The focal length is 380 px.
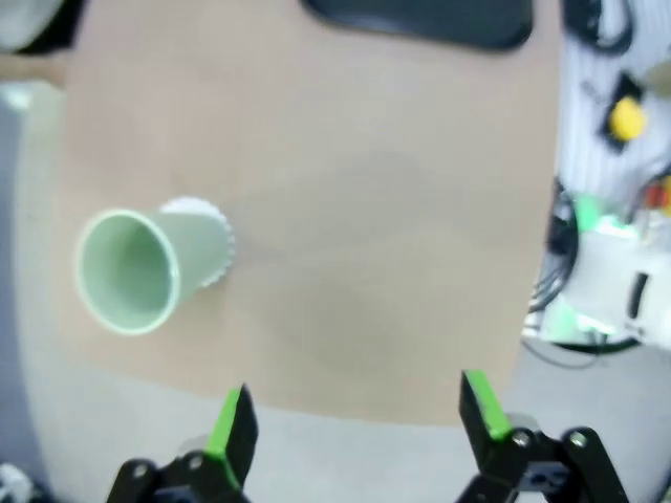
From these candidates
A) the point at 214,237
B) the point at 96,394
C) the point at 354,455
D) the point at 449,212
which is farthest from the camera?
the point at 96,394

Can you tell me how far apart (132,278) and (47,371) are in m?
1.698

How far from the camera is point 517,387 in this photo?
1.186 m

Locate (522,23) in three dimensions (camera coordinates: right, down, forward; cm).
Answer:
(20.9, -26.1, 33.4)

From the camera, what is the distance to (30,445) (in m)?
1.484

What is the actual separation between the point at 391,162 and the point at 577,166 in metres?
0.351

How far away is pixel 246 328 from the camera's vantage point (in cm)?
40.5

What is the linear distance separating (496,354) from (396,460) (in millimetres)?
1080

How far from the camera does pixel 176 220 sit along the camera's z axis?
272 mm

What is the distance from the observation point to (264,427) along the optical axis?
1254 millimetres

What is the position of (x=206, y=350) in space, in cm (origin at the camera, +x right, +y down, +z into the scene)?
(-14.8, 10.7, 41.1)

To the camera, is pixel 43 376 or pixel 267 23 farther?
pixel 43 376

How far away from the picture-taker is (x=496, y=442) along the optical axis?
94 millimetres

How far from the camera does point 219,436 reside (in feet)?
0.343

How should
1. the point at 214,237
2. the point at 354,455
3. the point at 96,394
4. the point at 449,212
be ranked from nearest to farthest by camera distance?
the point at 214,237 → the point at 449,212 → the point at 354,455 → the point at 96,394

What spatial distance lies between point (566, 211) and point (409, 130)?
0.987 ft

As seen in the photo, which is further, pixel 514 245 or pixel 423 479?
pixel 423 479

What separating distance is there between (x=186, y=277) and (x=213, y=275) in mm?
100

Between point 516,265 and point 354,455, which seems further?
point 354,455

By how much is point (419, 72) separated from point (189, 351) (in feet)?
1.306

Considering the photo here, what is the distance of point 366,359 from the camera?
40.8cm

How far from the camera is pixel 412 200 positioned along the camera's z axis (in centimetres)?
37.9

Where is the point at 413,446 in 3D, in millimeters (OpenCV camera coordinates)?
(284, 694, 1258)
